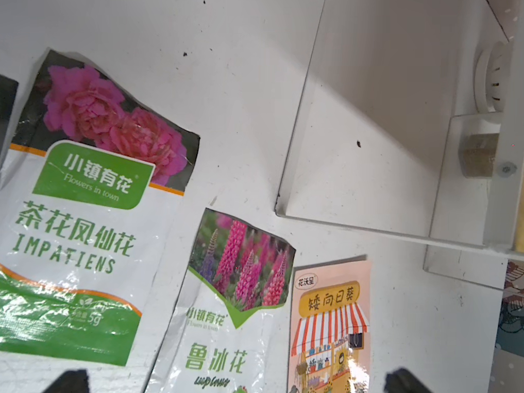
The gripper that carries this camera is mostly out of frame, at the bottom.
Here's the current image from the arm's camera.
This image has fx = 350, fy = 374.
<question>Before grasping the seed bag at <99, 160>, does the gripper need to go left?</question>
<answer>yes</answer>
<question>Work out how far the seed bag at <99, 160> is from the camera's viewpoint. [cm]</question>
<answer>~19.8 centimetres</answer>
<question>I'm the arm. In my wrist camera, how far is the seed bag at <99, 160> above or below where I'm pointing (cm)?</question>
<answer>1.1 centimetres up</answer>
